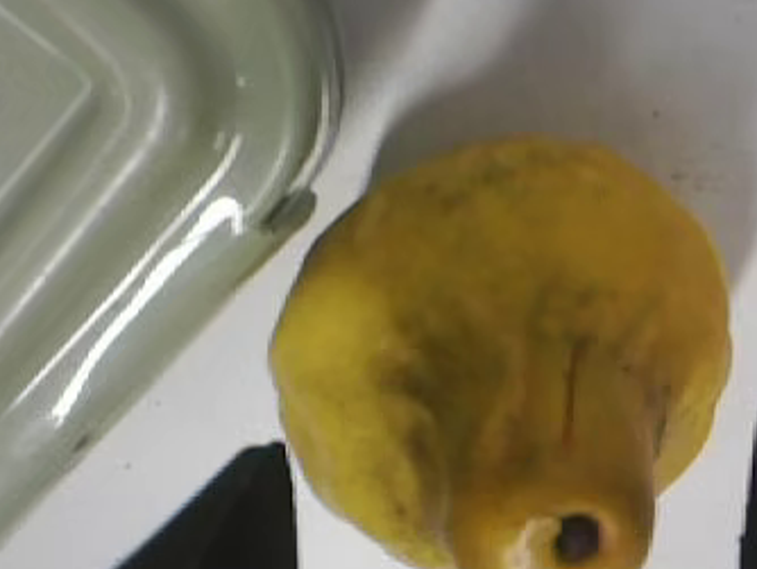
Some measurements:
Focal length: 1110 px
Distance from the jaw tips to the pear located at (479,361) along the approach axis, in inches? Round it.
approximately 1 in

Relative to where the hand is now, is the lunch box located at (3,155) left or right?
left

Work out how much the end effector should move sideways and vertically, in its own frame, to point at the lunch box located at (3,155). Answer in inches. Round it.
left 3 in; up 1 in

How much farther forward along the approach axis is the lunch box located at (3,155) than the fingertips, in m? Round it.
approximately 0.04 m

